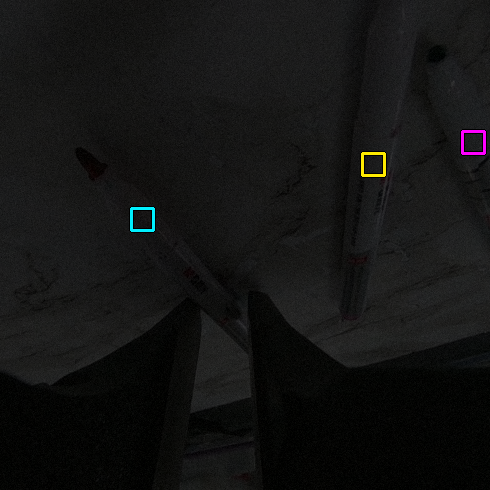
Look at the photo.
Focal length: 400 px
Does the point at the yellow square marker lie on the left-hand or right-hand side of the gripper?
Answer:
Right.
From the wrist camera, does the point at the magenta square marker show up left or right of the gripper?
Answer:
Right.
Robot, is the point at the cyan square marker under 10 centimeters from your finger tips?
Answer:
Yes.
